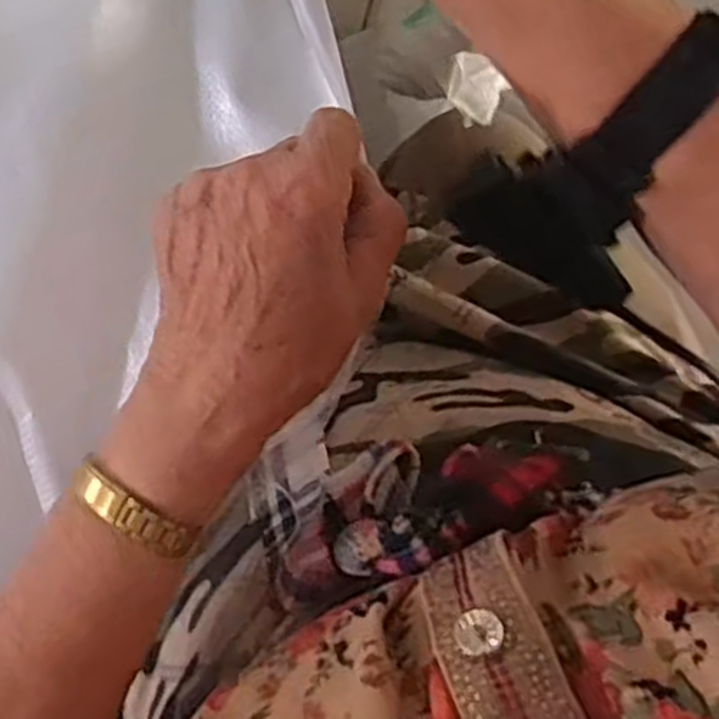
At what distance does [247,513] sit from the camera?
394mm

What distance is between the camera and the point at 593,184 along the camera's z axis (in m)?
0.31

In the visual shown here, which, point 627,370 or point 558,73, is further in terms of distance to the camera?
point 627,370

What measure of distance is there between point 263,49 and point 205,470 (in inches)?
6.50

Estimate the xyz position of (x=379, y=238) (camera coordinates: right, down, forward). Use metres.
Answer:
(0.006, -0.044, 0.305)

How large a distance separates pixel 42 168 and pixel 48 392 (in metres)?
0.09

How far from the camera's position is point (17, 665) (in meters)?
0.28

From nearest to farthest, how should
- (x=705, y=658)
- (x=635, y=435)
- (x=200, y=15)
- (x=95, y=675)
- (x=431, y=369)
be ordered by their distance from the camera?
(x=705, y=658), (x=95, y=675), (x=200, y=15), (x=635, y=435), (x=431, y=369)

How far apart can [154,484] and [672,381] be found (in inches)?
11.72

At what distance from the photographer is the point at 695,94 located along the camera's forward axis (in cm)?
28.8

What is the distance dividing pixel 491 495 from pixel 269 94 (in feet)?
0.56

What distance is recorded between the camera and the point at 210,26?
1.057ft

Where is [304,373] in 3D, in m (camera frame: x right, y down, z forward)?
(-0.019, 0.003, 0.282)

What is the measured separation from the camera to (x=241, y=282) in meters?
0.27

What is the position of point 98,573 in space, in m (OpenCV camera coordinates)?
(-0.085, 0.067, 0.279)

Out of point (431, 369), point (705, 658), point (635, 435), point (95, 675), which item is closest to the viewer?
point (705, 658)

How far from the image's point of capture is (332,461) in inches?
15.25

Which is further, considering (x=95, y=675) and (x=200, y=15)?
(x=200, y=15)

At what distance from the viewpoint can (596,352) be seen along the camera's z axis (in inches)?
18.82

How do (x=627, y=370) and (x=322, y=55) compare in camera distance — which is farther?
(x=627, y=370)

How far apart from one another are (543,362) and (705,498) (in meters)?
0.18

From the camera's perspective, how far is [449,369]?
0.45 metres

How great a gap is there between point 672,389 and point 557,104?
21.0cm
